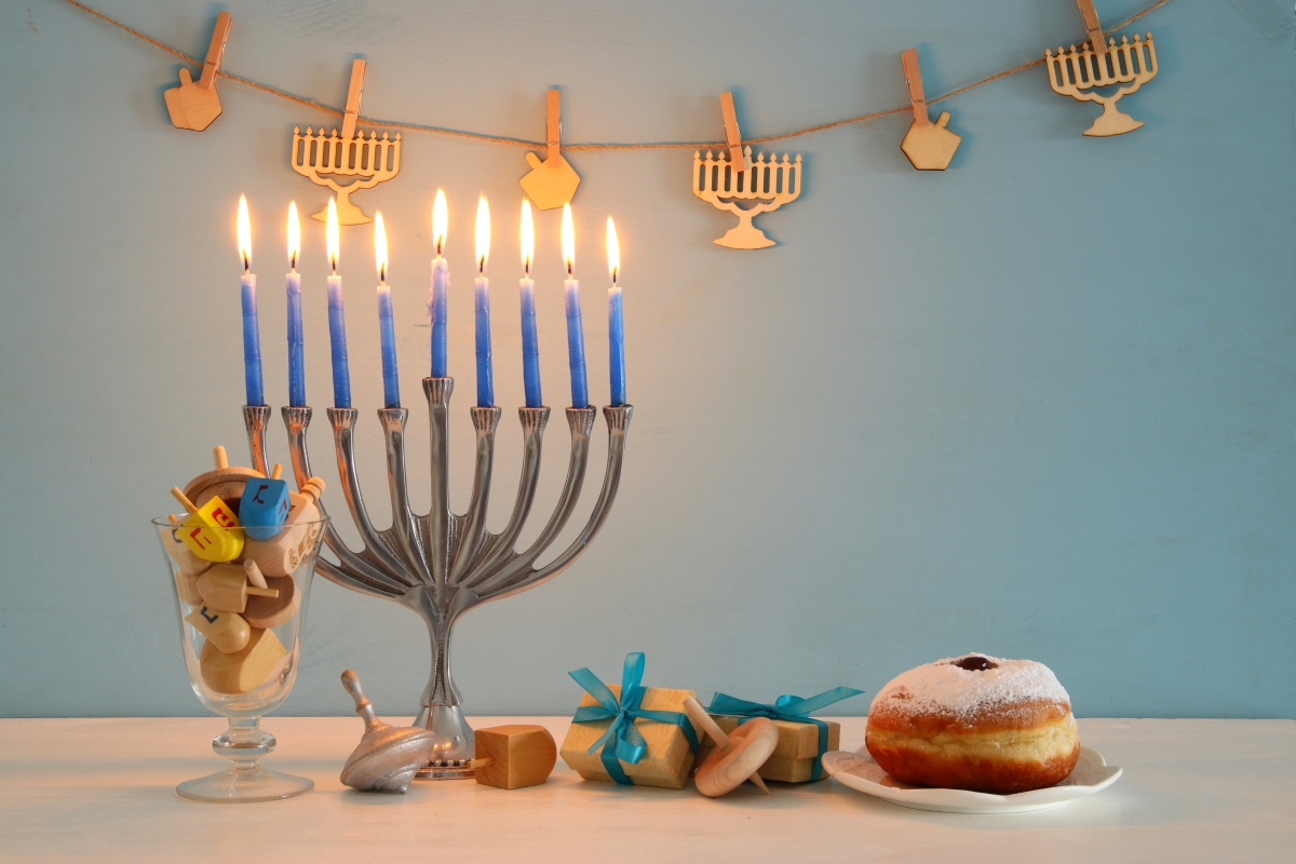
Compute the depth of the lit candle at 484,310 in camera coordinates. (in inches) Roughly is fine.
31 in, roughly.
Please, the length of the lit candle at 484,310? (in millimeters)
Probably 105 mm.
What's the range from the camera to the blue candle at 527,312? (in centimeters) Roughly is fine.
Around 79 cm.
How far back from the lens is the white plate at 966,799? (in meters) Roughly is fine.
Roughly 0.70 m from the viewpoint.
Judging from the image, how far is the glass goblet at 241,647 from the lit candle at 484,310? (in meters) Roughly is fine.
0.20 m or so.
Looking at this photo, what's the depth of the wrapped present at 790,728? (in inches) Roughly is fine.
Maybe 30 in.
